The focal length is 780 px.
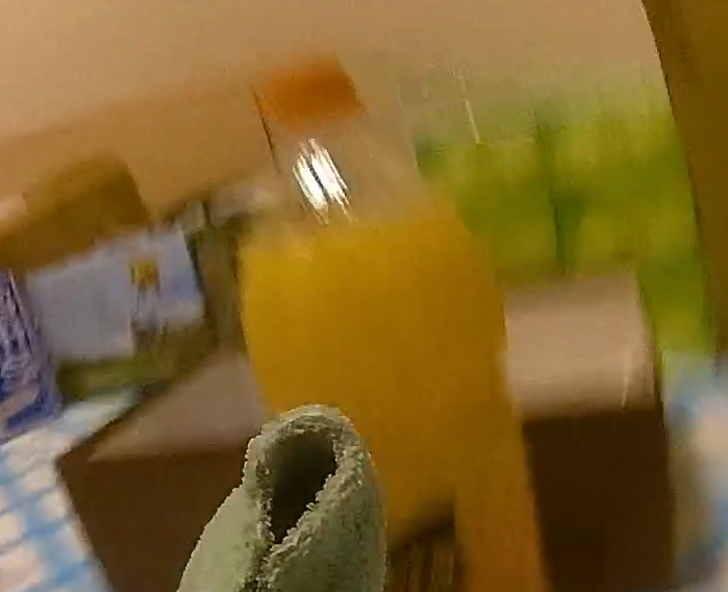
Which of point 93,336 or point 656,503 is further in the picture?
point 93,336

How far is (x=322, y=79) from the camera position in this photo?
0.252m

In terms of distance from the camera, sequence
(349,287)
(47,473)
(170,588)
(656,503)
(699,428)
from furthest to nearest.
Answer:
(47,473)
(699,428)
(170,588)
(656,503)
(349,287)

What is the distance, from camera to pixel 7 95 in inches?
69.67

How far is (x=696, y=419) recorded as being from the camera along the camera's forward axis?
1.757 ft

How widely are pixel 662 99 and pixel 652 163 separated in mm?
56

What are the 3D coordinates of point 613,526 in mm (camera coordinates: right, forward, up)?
(120, 343, -103)

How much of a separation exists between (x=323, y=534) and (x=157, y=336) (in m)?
0.943

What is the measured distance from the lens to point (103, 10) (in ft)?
6.270

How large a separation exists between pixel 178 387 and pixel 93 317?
0.529m

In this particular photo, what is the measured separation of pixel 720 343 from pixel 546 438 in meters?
0.358

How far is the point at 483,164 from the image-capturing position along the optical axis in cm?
72.3

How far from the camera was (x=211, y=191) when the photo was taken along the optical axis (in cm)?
203.5

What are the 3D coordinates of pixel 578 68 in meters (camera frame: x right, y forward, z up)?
(0.379, 1.296, 0.407)

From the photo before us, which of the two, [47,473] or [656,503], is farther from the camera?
[47,473]

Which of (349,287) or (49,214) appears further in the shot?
(49,214)

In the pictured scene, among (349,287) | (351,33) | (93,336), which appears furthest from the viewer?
(351,33)

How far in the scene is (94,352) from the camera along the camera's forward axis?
1.058m

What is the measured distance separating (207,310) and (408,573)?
80.6cm

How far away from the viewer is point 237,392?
2.125ft

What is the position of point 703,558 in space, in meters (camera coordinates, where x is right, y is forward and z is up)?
(0.185, 0.371, -0.129)

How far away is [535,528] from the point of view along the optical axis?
0.268 m

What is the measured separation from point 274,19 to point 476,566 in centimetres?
188.4
